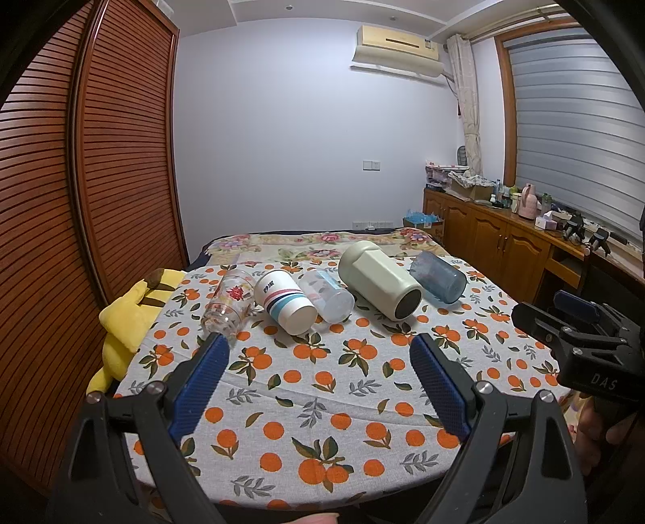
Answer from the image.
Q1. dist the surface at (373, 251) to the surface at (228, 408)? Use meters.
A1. 0.316 meters

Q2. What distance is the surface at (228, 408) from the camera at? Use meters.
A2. 0.222 meters

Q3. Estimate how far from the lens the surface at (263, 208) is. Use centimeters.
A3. 222.5 centimeters

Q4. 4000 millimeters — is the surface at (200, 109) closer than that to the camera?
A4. yes

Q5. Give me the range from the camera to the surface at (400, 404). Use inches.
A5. 9.0 inches

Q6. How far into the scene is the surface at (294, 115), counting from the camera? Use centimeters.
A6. 190.2 centimeters

